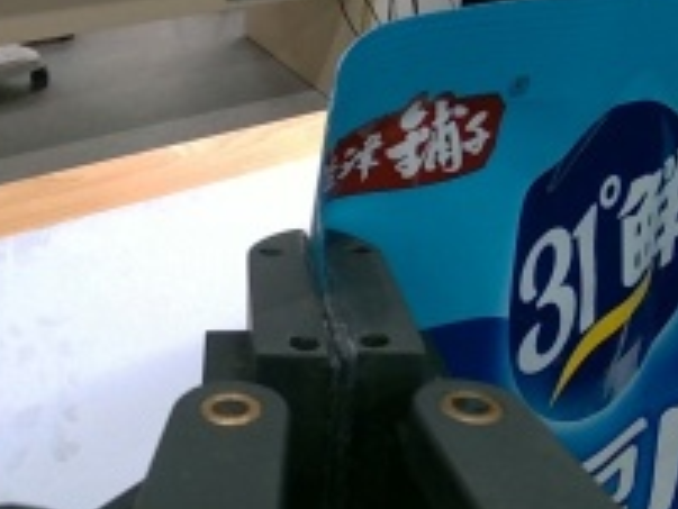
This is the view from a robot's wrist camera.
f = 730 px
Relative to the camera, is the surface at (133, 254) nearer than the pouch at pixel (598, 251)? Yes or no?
No
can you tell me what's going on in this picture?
a dark gripper is pinching the edge of a blue package with chinese writing, with a white surface with a wooden edge behind it.
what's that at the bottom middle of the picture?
it's a dark grey gripper with its two fingers closed together.
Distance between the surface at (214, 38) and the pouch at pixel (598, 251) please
226.9 cm
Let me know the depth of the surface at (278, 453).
6.4 cm
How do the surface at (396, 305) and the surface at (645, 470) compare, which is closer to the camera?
The surface at (396, 305)
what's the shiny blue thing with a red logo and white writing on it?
it's a blue plastic package, like a snack bag or pouch.
